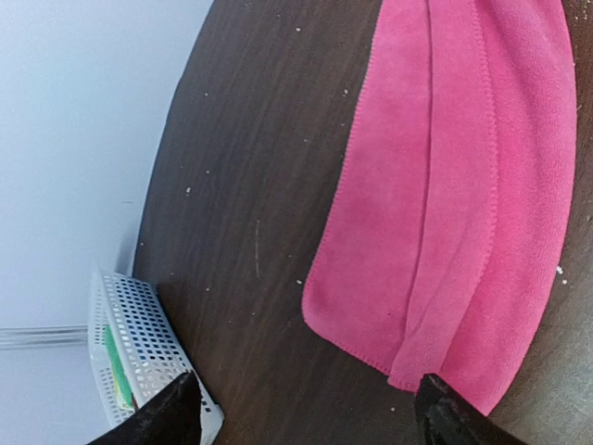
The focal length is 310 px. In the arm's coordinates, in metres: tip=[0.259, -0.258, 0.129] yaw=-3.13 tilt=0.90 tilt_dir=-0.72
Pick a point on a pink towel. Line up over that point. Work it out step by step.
Pink towel: pixel (431, 277)
Going straight down, the gripper lands at: (428, 336)
Gap right in the picture ≈ 0.000 m
Gap up in the picture ≈ 0.036 m
Picture right, in the arm's axes = (cos(yaw), sin(yaw)) = (cos(-3.13), sin(-3.13)) = (-1.000, -0.012)
Picture up, in the arm's axes = (-sin(yaw), cos(yaw)) = (0.012, -1.000)
Move = gap right × picture right + gap up × picture up = 0.000 × (-1.000, -0.012) + 0.036 × (0.012, -1.000) = (0.000, -0.036) m
New position = tip + move = (0.259, -0.258) + (0.000, -0.036) = (0.259, -0.294) m
Length of the move = √(0.000² + (-0.036)²) = 0.036 m
Lined up before moving (within 0.02 m)? 0.036 ≥ 0.02, so no
